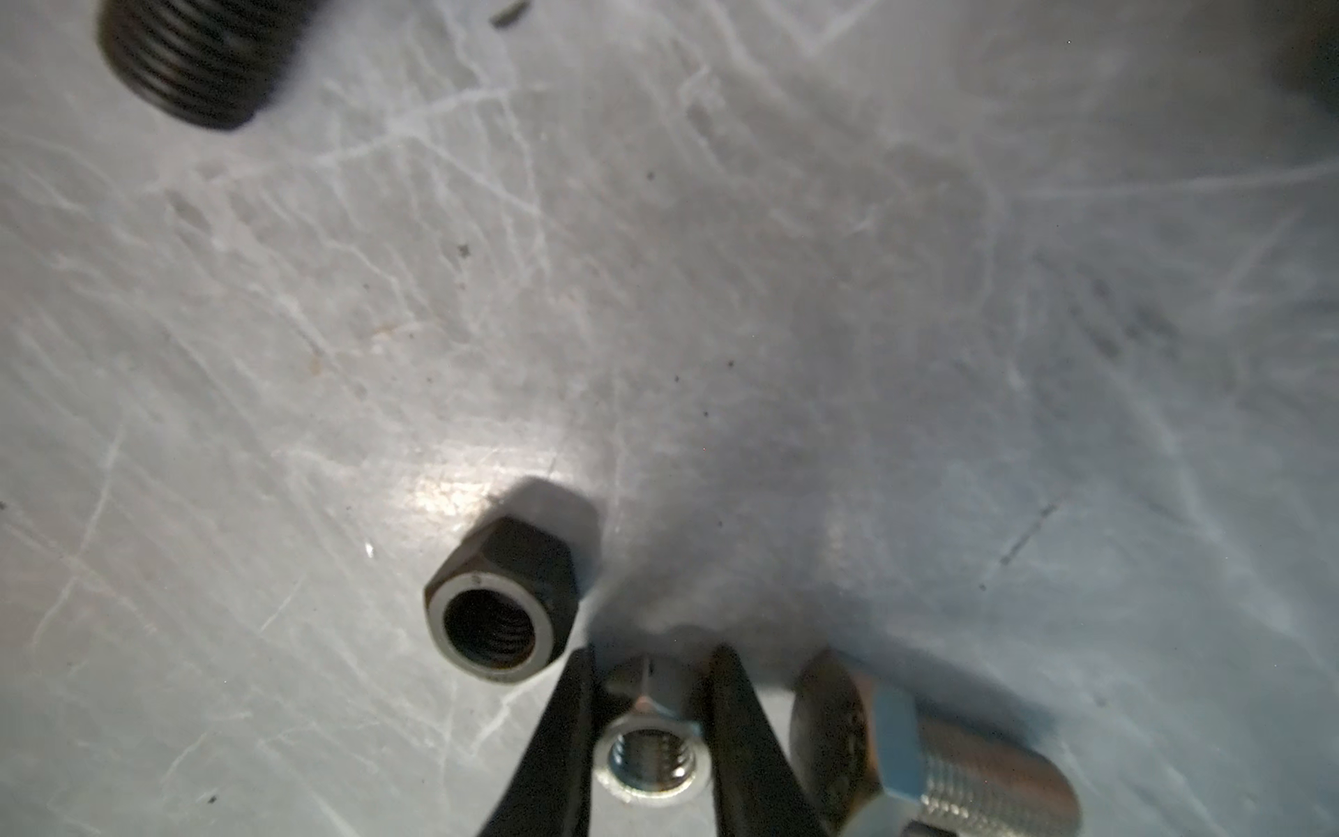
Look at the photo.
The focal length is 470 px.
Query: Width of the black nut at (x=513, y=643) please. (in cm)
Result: 2.5 cm.
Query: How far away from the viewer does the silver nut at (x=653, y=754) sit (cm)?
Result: 9.2 cm.
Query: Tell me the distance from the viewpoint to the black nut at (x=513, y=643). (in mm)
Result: 85 mm.
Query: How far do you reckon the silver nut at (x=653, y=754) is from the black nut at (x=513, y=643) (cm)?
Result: 3.5 cm.
